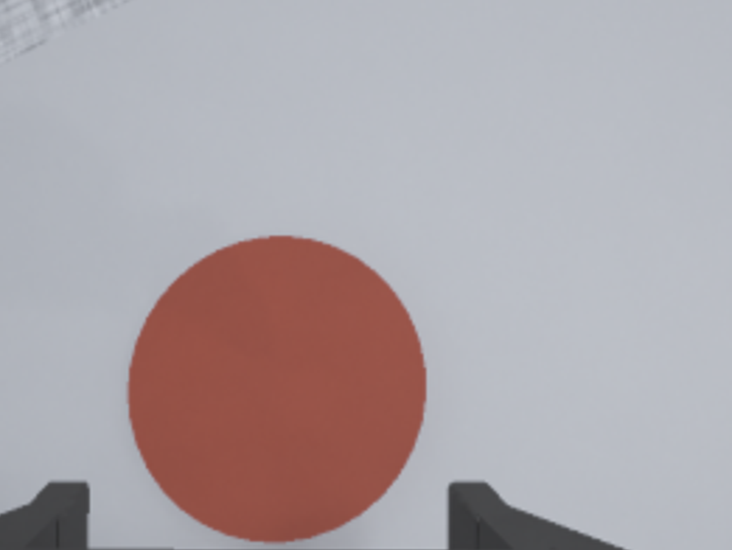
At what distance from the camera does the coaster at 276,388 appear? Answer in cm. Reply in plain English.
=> Depth: 23.3 cm.
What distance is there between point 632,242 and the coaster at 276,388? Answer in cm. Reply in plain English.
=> Straight line: 11.4 cm.
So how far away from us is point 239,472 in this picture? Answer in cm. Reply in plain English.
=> Maybe 22.7 cm.
